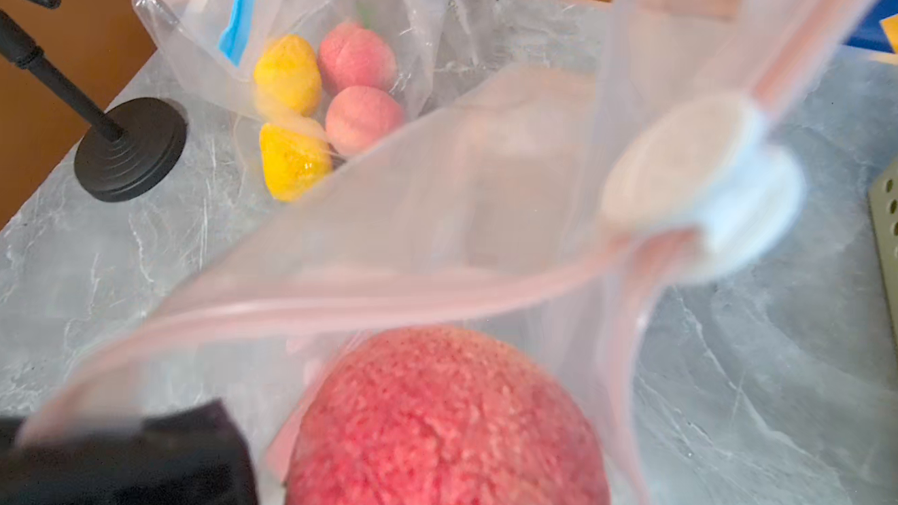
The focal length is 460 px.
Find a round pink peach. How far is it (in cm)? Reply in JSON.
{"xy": [366, 113], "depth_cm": 36.3}
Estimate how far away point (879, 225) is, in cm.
29.9
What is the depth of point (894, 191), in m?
0.285
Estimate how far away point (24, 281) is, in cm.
43.1
